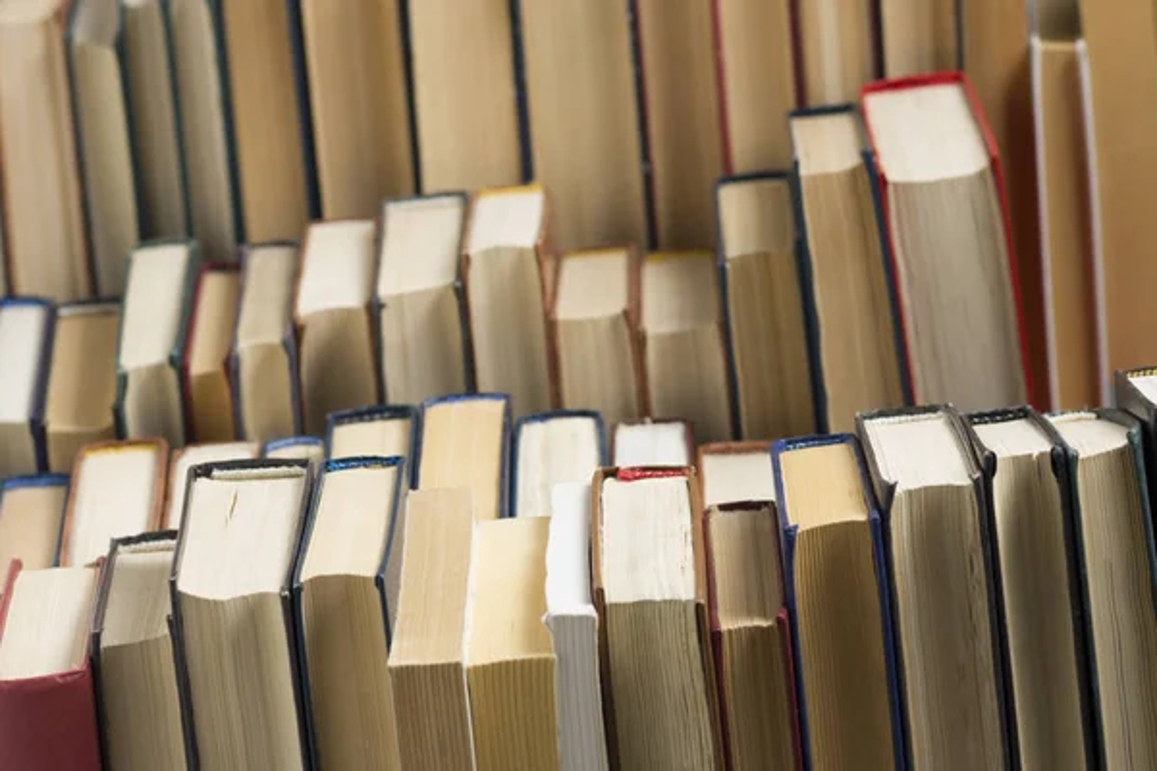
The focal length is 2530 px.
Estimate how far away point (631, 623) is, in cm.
93.1
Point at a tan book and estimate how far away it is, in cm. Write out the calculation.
Position in the image: (847, 270)
Edge pixels: (824, 108), (855, 425)
Size in the image = √((855 - 824)² + (425 - 108)²) = 319 px
Actual size ≈ 14.0 cm
Distance = focal length × actual size / size in the image = 2530 × 14.0 / 319 = 111.0 cm
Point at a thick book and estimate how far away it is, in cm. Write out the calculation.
Position in the image: (947, 241)
Edge pixels: (920, 76), (982, 407)
Size in the image = √((982 - 920)² + (407 - 76)²) = 337 px
Actual size ≈ 14.7 cm
Distance = focal length × actual size / size in the image = 2530 × 14.7 / 337 = 110.4 cm
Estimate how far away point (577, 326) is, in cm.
113.7
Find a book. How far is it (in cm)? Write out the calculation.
Position in the image: (1065, 226)
Edge pixels: (1053, 41), (1076, 407)
Size in the image = √((1076 - 1053)² + (407 - 41)²) = 367 px
Actual size ≈ 16.9 cm
Distance = focal length × actual size / size in the image = 2530 × 16.9 / 367 = 116.5 cm
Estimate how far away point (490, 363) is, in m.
1.14
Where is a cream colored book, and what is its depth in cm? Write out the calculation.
Position in the image: (764, 307)
Edge pixels: (751, 178), (778, 438)
Size in the image = √((778 - 751)² + (438 - 178)²) = 261 px
Actual size ≈ 11.8 cm
Distance = focal length × actual size / size in the image = 2530 × 11.8 / 261 = 114.4 cm
